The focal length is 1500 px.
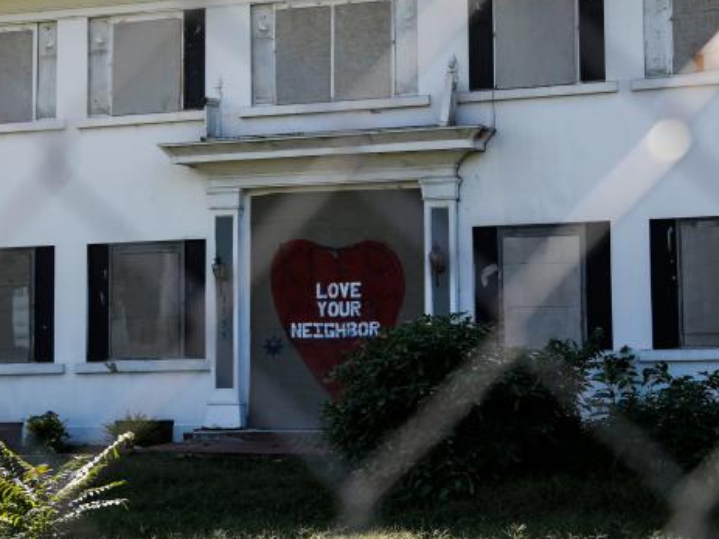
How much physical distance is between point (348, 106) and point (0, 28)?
425 cm

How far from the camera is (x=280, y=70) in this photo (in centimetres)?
1610

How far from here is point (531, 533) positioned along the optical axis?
32.4 ft

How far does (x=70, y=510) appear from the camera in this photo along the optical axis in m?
10.9

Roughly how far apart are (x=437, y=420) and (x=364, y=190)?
14.4ft

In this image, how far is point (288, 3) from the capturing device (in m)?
16.1

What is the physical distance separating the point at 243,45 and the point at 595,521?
25.6ft

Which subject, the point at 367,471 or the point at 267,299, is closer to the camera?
the point at 367,471

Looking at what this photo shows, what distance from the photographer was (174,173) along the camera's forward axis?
53.2ft

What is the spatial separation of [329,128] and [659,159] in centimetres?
345

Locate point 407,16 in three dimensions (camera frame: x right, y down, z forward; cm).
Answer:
(50, -265, 1567)

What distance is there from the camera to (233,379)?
51.9 feet

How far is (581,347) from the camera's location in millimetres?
13868

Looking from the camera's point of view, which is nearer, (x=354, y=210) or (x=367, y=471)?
(x=367, y=471)

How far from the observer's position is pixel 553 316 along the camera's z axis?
49.3 ft

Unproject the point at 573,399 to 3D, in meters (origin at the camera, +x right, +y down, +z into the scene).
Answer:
(1.80, 1.09, 12.62)

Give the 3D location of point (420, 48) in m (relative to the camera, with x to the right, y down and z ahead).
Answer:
(0.63, -2.29, 15.55)

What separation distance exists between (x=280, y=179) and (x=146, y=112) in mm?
1808

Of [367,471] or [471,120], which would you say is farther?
[471,120]

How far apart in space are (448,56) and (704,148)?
278 cm

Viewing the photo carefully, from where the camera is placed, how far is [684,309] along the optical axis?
47.9 feet
